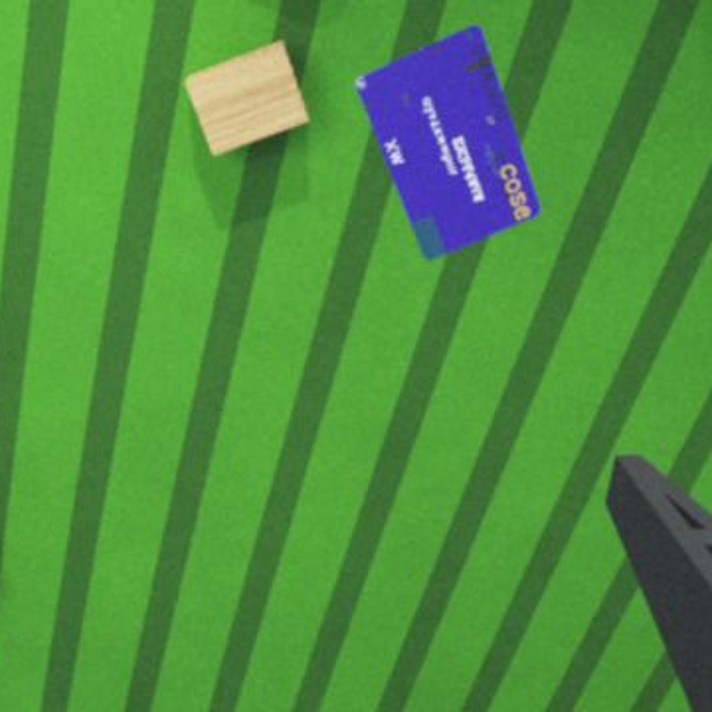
If the gripper moves 0.13 m in the direction it points, is it still short of the block, or not? yes
Within 0.04 m, is the end effector aimed at the card? no
In the wrist camera's image, what's the vertical gap between the block and the gripper's pointing direction? I need it in metres. up by 0.004
how far r the fingers from the spot at (26, 224)
I need it in metres. 0.282
How far is the card in front of your fingers, counting only the gripper's forward direction? I need it in metres. 0.255
